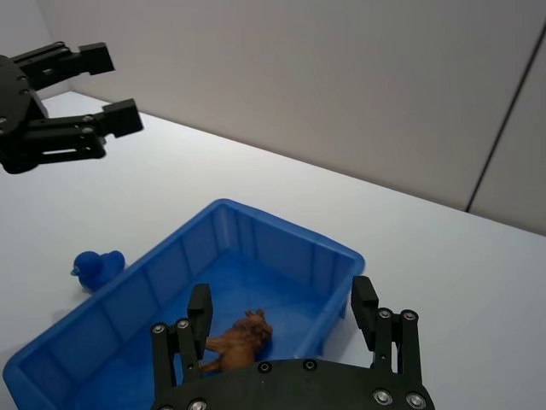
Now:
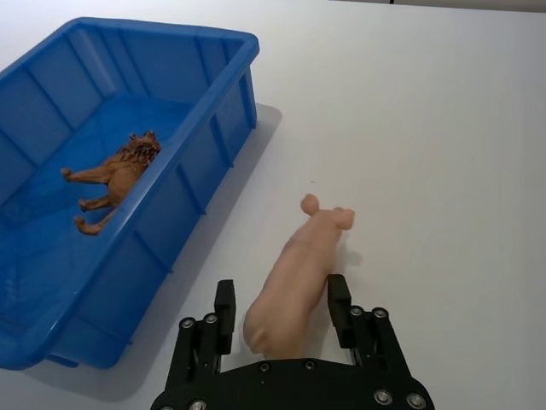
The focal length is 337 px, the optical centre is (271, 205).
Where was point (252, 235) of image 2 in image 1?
out of view
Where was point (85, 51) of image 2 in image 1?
[219, 221]
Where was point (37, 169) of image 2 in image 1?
[160, 311]
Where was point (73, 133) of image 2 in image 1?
[191, 282]
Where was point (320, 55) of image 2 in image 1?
[403, 252]
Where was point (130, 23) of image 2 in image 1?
[262, 215]
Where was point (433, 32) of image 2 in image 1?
[506, 252]
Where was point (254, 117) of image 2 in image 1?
[345, 310]
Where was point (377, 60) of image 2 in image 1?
[454, 270]
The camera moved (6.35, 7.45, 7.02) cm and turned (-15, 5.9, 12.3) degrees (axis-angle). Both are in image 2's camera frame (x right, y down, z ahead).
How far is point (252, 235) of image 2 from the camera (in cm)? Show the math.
Match in image 1: out of view, so can't triangulate
Depth by eye ≈ 22.9 cm
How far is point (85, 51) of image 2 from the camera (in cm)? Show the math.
Match in image 1: (219, 221)
Lens distortion: small
With the camera's turn undone = (219, 221) rotated by (15, -5.9, -12.3) degrees = (177, 147)
Parallax in y = 147 − 51 = 96 px
Pixels from centre = 147 − 205 = -58 px
Depth = (focal length × move down − pixels from centre × move ahead) ÷ parallax = (337 × 7.45 − (-58) × 7.02) ÷ 96 = (2510.65 − (-407.16)) ÷ 96 = 2917.81 ÷ 96 = 30.4 cm
